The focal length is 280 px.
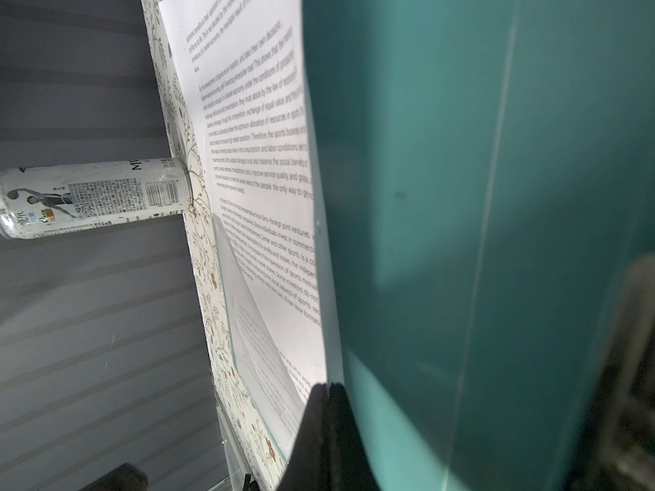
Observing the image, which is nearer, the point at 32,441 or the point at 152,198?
the point at 152,198

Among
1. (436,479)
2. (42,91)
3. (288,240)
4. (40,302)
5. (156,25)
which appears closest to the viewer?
(436,479)

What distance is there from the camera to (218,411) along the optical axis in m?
0.52

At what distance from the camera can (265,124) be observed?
0.384ft

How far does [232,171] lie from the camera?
0.17 meters

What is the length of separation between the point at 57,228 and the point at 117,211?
0.150 feet

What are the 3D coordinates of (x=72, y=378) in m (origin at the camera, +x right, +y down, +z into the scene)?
(-0.363, 0.178, 0.405)

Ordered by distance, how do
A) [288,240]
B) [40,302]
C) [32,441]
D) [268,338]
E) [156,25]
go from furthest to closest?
[32,441] > [40,302] > [156,25] > [268,338] > [288,240]

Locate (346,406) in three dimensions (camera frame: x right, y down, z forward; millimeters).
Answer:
(5, 43, 82)

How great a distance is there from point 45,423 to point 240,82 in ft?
1.78

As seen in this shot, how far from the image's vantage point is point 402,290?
0.261ft

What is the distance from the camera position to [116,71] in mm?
343

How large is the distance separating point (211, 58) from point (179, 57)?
0.311 ft

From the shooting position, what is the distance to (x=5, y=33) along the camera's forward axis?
28.6cm

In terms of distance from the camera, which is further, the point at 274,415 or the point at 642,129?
the point at 274,415

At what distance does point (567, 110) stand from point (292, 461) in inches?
3.25

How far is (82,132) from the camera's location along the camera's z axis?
340 mm

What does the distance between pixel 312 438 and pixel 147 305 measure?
18.11 inches

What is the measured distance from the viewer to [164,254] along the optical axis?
43.0cm

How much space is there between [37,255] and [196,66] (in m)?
0.34

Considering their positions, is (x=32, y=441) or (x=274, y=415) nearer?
(x=274, y=415)

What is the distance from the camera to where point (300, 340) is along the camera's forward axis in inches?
5.73

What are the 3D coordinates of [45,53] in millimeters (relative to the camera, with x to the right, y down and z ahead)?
(-311, -199, 306)
